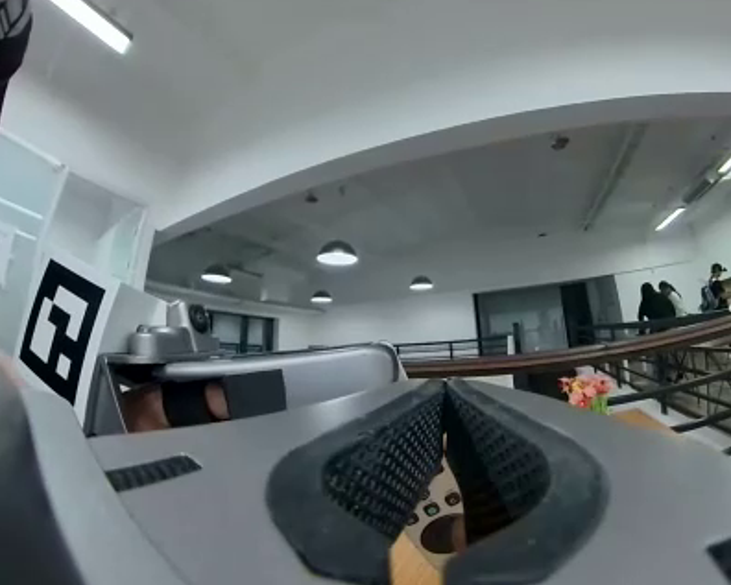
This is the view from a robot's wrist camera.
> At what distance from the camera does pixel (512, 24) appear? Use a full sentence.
The camera sees pixel (512, 24) at a depth of 1243 mm.
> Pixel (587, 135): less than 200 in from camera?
yes
